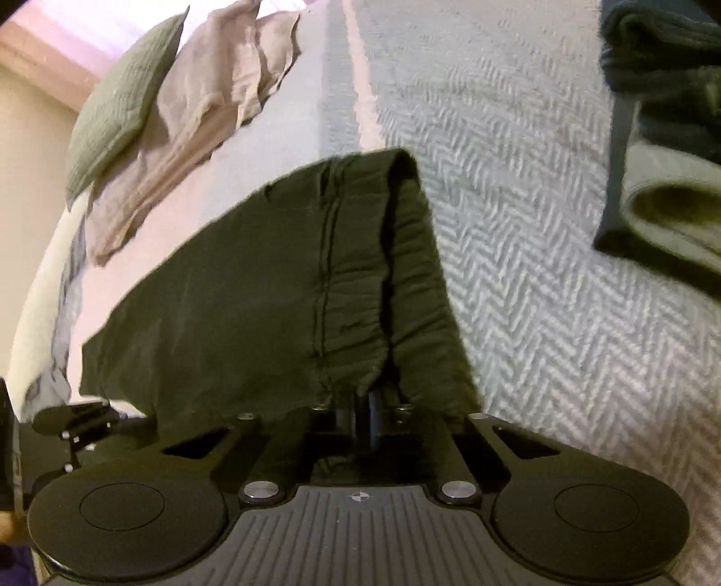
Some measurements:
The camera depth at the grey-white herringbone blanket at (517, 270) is 6.6in.
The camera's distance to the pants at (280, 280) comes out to 9.1in.
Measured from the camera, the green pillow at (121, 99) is 17.3in away.
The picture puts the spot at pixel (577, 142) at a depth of 6.1in.
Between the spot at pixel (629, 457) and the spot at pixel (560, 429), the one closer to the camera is the spot at pixel (629, 457).
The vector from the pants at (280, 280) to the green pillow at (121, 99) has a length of 24.0in.
